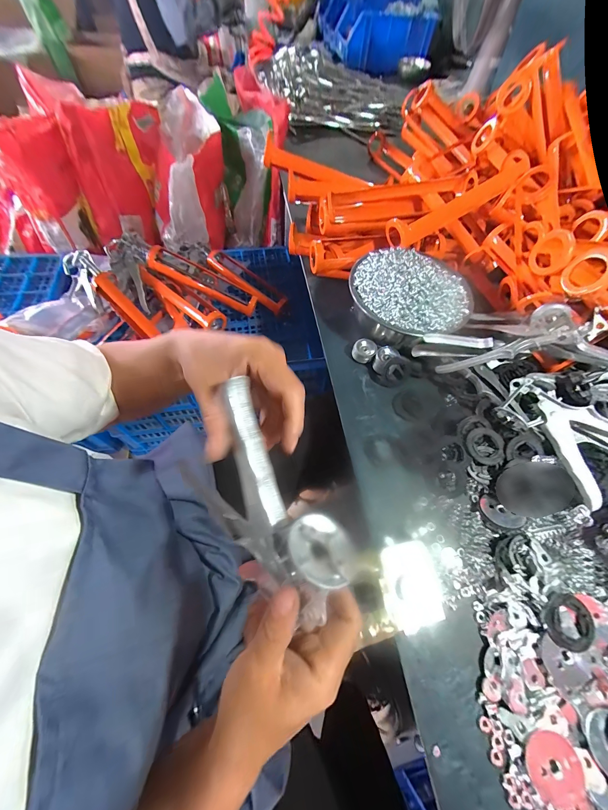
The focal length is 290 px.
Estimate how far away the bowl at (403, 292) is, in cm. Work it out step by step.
Edge pixels: (351, 297), (473, 297)
Physical size ≈ 19.2 cm
Size in pixels = 473 - 351 = 122 px
Depth = focal length * physical size / size in pixels = 290 * 19.2 / 122 = 45.6 cm
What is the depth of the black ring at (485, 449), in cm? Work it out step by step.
Edge pixels: (485, 427), (485, 465)
Physical size ≈ 5.0 cm
Size in pixels = 465 - 427 = 38 px
Depth = focal length * physical size / size in pixels = 290 * 5.0 / 38 = 38.2 cm
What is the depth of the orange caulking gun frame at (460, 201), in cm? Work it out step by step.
Edge pixels: (388, 244), (530, 166)
Physical size ≈ 26.9 cm
Size in pixels = sqrt((530 - 388)^2 + (244 - 166)^2) = 162 px
Depth = focal length * physical size / size in pixels = 290 * 26.9 / 162 = 48.2 cm
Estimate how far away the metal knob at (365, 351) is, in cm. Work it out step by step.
Edge pixels: (350, 351), (377, 351)
Physical size ≈ 4.1 cm
Size in pixels = 377 - 350 = 27 px
Depth = focal length * physical size / size in pixels = 290 * 4.1 / 27 = 44.0 cm
